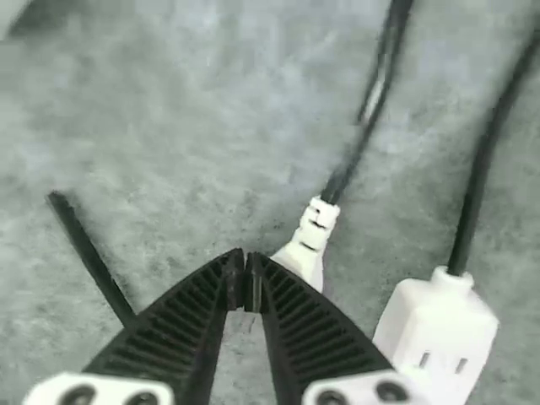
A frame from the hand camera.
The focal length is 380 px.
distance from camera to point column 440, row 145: 12 centimeters
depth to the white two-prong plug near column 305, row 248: 13 centimeters
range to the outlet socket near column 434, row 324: 12 centimeters
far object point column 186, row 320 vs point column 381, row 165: point column 381, row 165
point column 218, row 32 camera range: 10 centimeters
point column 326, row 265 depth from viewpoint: 13 centimeters
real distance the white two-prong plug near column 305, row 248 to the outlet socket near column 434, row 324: 5 centimeters
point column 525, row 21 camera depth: 10 centimeters
